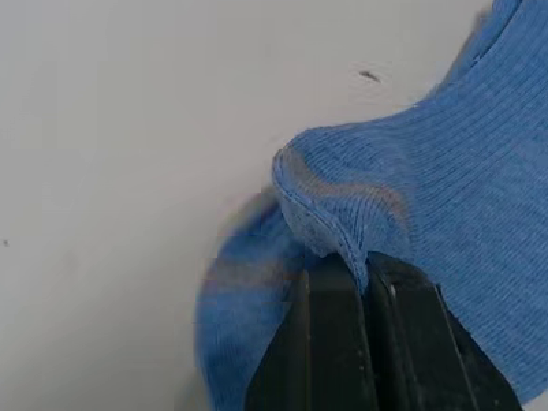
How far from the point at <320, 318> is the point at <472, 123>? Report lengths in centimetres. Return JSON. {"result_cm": 10.0}
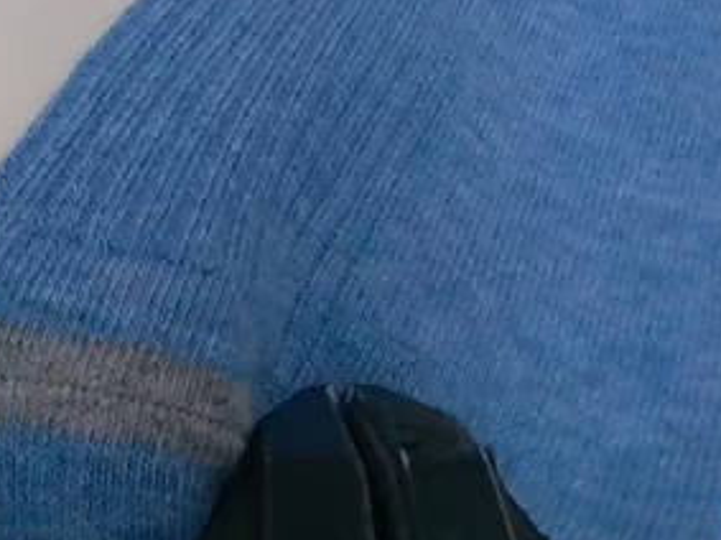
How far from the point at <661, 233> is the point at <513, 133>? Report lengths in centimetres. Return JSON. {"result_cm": 2.0}
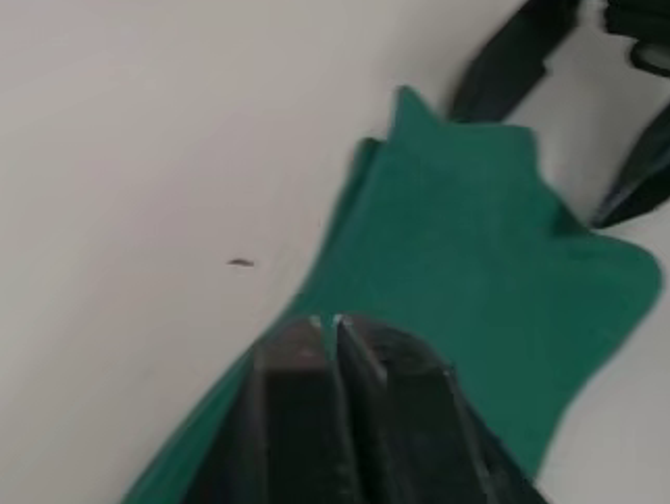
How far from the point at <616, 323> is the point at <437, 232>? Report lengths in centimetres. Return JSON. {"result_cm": 5.9}
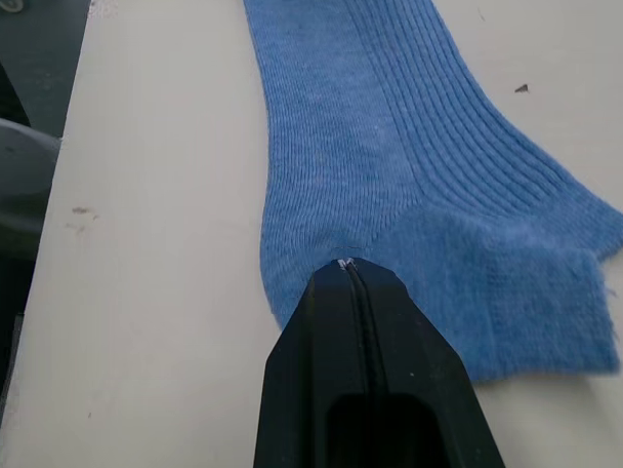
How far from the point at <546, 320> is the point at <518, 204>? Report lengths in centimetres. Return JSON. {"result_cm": 3.6}
